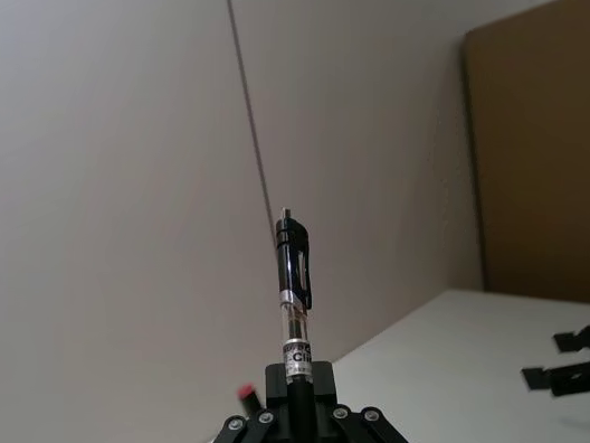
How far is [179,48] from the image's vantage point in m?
0.48

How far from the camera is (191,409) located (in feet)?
1.57

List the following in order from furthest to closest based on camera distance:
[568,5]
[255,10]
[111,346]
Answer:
[568,5], [255,10], [111,346]

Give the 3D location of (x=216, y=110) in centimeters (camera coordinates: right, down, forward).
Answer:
(-9.2, -12.9, 51.3)

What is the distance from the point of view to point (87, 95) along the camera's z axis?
1.356ft

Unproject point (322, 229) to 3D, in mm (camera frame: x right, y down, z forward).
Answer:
(38, 13, 631)

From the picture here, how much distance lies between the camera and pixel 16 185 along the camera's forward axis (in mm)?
369

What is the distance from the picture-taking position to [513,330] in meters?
0.61

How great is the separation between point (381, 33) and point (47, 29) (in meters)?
0.52

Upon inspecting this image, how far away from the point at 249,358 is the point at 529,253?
0.60 m

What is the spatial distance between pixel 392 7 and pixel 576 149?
1.262ft

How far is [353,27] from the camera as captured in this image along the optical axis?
684 mm

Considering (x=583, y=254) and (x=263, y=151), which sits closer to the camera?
(x=263, y=151)

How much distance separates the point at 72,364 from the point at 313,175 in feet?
1.25

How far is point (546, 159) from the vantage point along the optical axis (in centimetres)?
78.2

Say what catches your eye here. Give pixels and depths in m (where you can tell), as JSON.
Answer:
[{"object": "red cap", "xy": [247, 392]}, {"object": "brown panel", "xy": [558, 144], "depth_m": 0.763}]

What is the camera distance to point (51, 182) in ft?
1.28

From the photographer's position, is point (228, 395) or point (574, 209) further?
point (574, 209)
